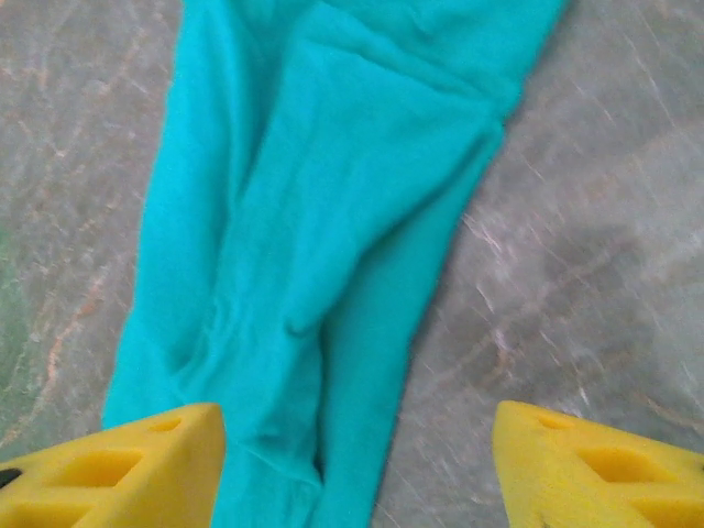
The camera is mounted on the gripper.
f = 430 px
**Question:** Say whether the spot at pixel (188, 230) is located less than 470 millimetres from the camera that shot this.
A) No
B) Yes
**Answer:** B)

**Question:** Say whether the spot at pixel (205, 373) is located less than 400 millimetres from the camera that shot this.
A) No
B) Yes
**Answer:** B)

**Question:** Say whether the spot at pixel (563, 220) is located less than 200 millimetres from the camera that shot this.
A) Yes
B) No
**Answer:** A)

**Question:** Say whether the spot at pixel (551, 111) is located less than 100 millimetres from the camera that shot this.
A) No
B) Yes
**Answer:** A)

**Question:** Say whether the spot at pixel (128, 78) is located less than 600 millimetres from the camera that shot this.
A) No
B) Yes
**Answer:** B)

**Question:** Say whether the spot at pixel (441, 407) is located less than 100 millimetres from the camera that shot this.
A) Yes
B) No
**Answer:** B)

